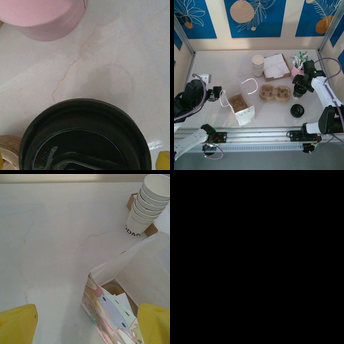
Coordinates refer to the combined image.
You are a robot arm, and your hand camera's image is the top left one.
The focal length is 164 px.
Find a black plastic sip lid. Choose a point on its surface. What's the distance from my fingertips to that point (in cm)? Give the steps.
Where the fingertips would meet: pixel (79, 158), depth ≈ 9.4 cm
Black plastic sip lid: pixel (82, 141), depth ≈ 9.3 cm
Forward = object depth − fingertip depth = 9.3 − 9.4 = -0.1 cm
Right of the fingertips ≈ 0.2 cm
Down from the fingertips ≈ -1.0 cm
Straight-line distance = √(forward² + right² + down²) = √((-0.1)² + 0.2² + (-1.0)²) = 1.0 cm
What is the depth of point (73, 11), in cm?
16.1
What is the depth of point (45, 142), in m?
0.10
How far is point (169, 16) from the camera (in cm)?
18.8
